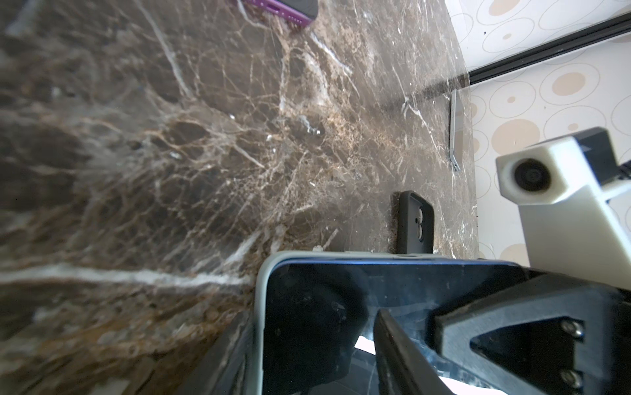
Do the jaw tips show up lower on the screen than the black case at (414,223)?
Yes.
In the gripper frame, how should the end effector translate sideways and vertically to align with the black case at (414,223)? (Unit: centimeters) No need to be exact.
Move 12 centimeters to the right and 5 centimeters down.
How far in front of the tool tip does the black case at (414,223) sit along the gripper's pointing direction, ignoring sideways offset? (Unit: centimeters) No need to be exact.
Roughly 15 centimeters.
